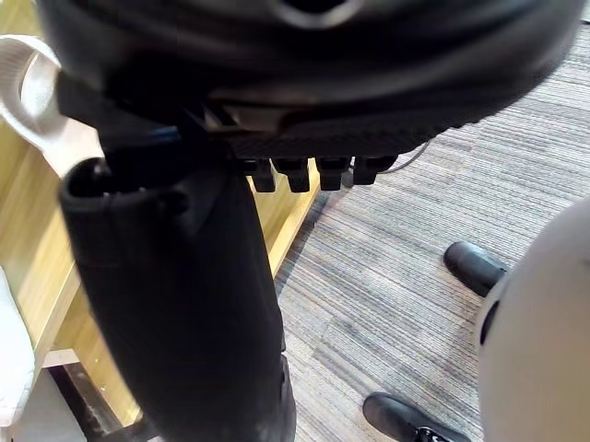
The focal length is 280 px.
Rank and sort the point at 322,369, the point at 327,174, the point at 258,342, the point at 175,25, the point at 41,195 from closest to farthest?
the point at 175,25, the point at 258,342, the point at 327,174, the point at 41,195, the point at 322,369

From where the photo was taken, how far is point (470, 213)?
0.535 meters

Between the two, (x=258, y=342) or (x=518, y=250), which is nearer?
(x=258, y=342)

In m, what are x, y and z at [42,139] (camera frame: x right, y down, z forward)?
(-0.242, -0.080, 0.257)

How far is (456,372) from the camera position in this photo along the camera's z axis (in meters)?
0.493

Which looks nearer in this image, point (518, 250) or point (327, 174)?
point (327, 174)

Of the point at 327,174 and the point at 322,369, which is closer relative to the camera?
the point at 327,174

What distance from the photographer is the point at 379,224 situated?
1.987 ft

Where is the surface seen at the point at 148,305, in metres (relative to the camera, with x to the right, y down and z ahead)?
(-0.025, 0.013, 0.045)

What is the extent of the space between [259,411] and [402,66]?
77 mm

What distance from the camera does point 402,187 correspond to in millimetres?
600

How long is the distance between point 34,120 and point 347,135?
33.8cm

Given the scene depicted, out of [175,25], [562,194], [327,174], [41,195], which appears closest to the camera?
[175,25]

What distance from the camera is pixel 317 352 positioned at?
0.604 m

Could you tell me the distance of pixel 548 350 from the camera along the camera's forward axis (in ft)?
0.554

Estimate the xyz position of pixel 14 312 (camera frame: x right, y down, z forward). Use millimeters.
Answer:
(-297, 91, 282)

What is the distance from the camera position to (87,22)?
0.129ft

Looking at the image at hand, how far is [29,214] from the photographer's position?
31.8cm

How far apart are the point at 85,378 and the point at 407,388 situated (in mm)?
568

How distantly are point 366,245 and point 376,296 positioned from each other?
0.108m

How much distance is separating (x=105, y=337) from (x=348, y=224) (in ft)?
1.987

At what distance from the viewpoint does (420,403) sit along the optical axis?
0.505 metres

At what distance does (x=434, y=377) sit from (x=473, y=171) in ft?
1.296
